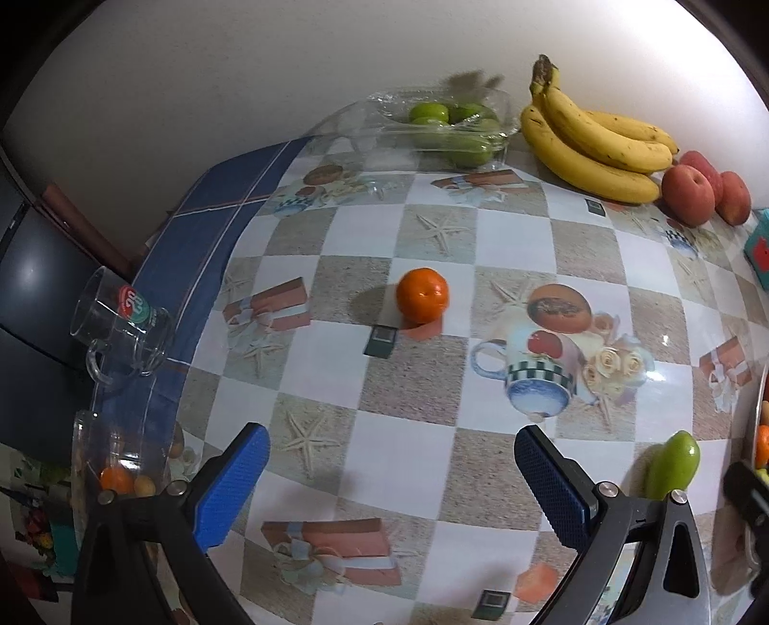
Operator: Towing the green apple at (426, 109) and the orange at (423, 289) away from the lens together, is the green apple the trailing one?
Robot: no
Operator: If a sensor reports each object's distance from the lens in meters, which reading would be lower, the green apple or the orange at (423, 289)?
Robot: the orange
